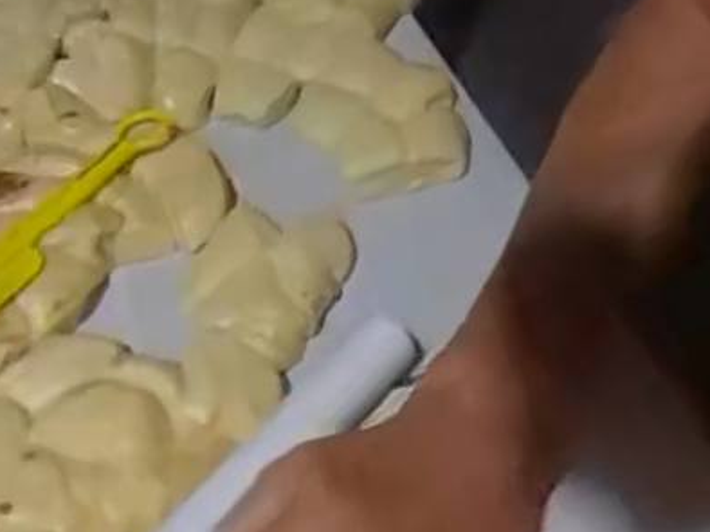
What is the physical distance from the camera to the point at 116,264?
0.454 metres

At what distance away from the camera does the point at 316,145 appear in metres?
0.511

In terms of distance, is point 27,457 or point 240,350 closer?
point 27,457

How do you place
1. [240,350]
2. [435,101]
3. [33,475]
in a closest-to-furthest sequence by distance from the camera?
[33,475] → [240,350] → [435,101]

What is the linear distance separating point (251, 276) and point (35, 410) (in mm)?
108

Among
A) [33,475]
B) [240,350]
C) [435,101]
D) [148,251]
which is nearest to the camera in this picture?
[33,475]

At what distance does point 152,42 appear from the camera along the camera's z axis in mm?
537

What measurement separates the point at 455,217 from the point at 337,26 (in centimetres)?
13.7

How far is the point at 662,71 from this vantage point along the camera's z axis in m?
0.388

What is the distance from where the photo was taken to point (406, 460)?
0.343 meters

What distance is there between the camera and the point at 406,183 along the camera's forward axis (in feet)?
1.629

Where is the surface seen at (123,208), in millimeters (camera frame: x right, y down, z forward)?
(-109, -27, 465)

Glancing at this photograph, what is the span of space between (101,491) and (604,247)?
20.9 centimetres

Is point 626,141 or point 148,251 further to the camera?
point 148,251

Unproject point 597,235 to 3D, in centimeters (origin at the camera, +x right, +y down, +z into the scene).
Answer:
(9.1, -1.3, 39.6)

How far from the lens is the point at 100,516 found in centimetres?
36.5

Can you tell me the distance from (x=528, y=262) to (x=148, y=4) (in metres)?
0.288

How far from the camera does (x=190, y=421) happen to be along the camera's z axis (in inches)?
15.31

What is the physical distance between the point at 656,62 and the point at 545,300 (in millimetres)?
99

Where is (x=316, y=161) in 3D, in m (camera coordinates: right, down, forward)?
(-0.020, -0.053, 0.509)

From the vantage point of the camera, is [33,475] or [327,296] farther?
[327,296]

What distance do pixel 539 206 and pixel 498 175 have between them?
0.328 ft

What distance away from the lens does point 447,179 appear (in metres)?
0.499
